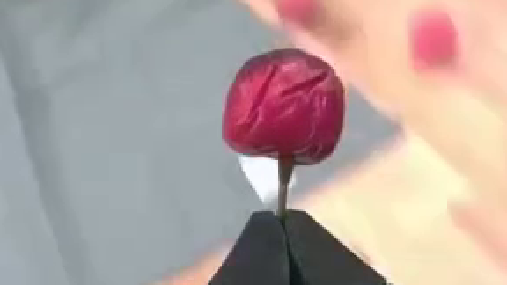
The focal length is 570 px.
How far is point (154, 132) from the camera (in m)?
0.41
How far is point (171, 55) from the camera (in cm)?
46.9
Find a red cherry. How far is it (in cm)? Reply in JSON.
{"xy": [284, 104], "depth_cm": 11.1}
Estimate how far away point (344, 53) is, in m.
0.41
